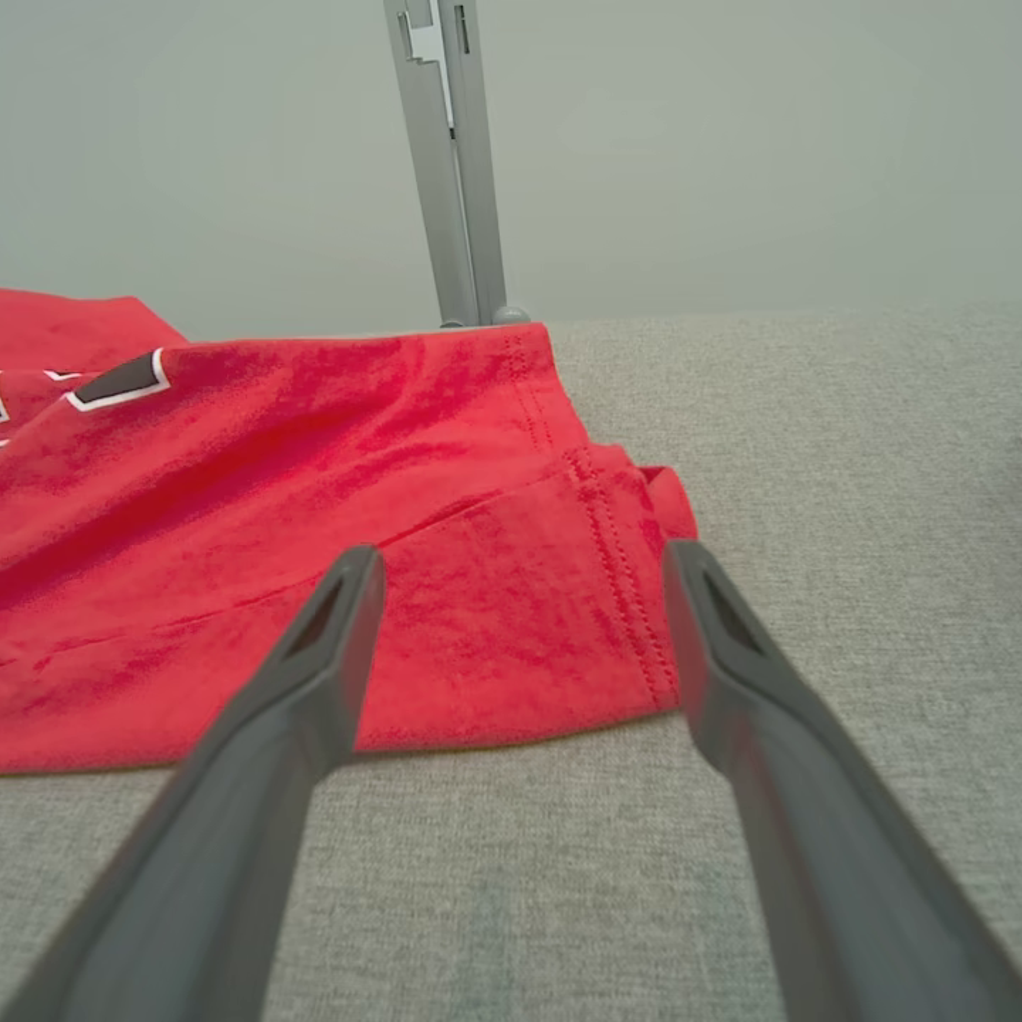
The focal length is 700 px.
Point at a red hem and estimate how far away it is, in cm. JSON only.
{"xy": [612, 567], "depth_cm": 18.3}
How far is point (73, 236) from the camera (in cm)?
71.0
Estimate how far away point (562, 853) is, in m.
0.154
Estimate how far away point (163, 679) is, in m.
0.194
